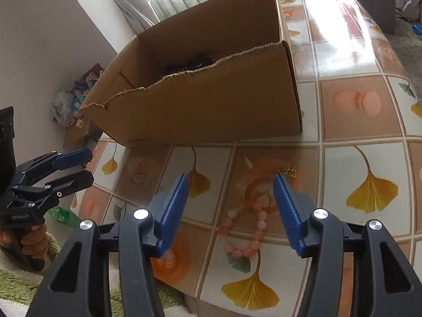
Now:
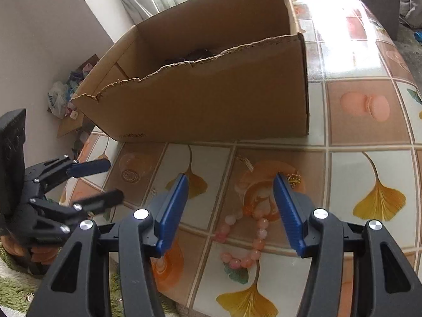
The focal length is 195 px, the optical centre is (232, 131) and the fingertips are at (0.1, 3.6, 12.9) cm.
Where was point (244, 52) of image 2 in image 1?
[237, 61]
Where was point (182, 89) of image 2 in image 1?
[184, 96]
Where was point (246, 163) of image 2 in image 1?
[246, 161]
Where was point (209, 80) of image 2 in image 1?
[207, 87]
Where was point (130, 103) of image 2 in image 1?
[136, 110]
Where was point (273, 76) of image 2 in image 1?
[264, 81]
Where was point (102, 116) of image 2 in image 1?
[110, 124]
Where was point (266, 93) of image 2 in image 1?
[259, 96]
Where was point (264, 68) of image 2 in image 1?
[255, 74]
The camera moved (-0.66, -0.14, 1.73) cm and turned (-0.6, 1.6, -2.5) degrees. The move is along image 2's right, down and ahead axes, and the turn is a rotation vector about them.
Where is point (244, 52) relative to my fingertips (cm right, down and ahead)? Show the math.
Same point in image 1: (237, 61)
Lens distortion: too large to triangulate
Estimated depth: about 12.1 cm
Right of the camera: about 0.8 cm
Down from the camera: about -5.2 cm
Offset = (right, down, depth) - fingertips = (0.8, -5.2, 12.1) - (0.1, 3.6, 12.9) = (0.7, -8.8, -0.8) cm
Is that point where the fingertips would close? no
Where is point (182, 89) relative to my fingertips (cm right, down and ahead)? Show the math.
Same point in image 1: (184, 96)
Lens distortion: small
Without the rotation = (184, 96) rotated by (0.6, -1.6, 2.5) degrees = (180, 91)
Shift in x = 180 - 182 = -2 px, too small to triangulate
Estimated depth: about 16.1 cm
Right of the camera = (x - centre x) * depth / focal length = (182 - 232) * 16.1 / 195 = -4.1 cm
Down from the camera = (y - centre y) * depth / focal length = (89 - 131) * 16.1 / 195 = -3.5 cm
Offset = (right, down, depth) - fingertips = (-4.1, -3.5, 16.1) - (0.1, 3.6, 12.9) = (-4.2, -7.1, 3.2) cm
Is that point where the fingertips would close? no
